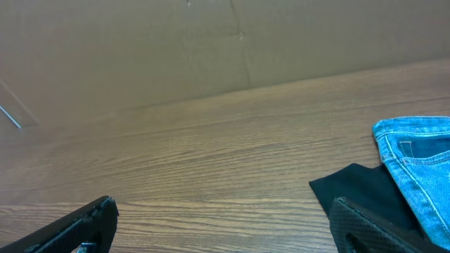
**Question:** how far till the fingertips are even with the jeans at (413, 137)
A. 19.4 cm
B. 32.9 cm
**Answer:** A.

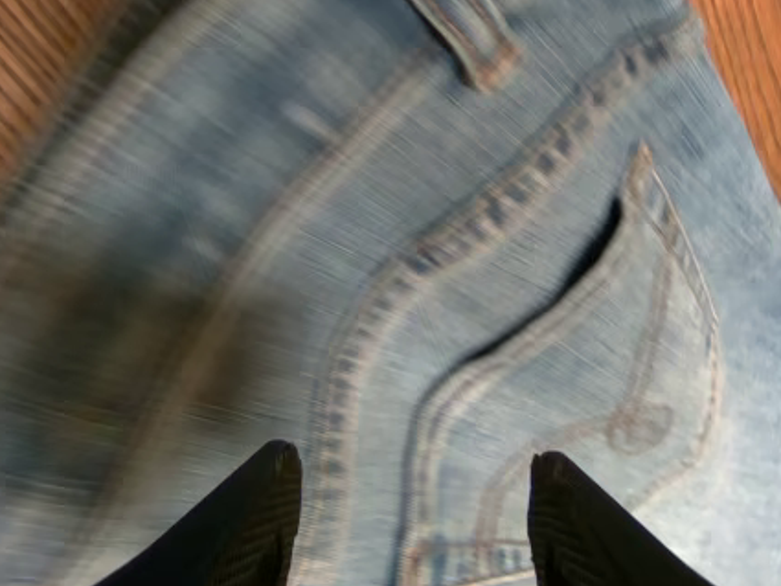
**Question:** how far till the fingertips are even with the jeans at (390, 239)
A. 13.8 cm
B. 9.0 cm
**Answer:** B.

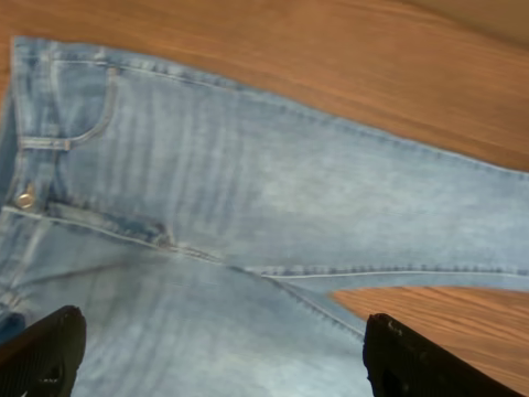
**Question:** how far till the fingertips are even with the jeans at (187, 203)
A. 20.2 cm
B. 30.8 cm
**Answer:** B.

